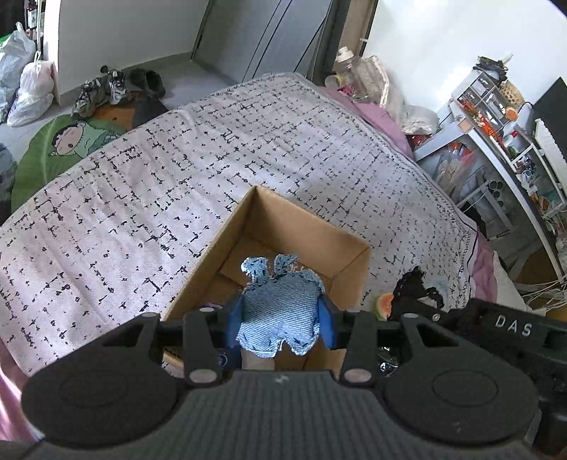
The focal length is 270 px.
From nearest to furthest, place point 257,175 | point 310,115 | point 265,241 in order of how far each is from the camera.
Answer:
point 265,241 → point 257,175 → point 310,115

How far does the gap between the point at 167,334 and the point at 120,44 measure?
1.459 m

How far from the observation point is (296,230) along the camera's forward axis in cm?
31.7

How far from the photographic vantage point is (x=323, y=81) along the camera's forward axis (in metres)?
0.815

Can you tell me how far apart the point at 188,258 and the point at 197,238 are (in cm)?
3.0

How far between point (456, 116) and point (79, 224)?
3.102 feet

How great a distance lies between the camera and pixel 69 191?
10.46 inches

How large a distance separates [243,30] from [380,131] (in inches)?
41.01

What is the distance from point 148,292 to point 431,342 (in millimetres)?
287

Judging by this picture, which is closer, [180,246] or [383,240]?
[180,246]

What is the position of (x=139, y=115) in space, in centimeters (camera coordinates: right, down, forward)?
(-61.7, -52.7, 94.7)

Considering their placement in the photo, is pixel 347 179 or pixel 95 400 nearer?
pixel 95 400

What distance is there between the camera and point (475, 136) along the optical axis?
0.577 meters

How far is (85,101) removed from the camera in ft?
2.592

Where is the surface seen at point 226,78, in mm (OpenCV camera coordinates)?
(-324, -948, 1356)

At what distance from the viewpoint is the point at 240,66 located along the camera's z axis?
1278mm

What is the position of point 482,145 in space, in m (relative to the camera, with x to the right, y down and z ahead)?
(0.600, -0.267, 0.578)

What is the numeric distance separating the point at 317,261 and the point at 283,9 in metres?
1.320

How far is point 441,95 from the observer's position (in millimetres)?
876

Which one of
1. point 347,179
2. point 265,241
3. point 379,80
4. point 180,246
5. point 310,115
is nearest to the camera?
point 180,246

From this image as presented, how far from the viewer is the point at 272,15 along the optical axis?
3.287 feet

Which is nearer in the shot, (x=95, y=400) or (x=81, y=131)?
(x=95, y=400)

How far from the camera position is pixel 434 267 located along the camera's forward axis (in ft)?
1.576
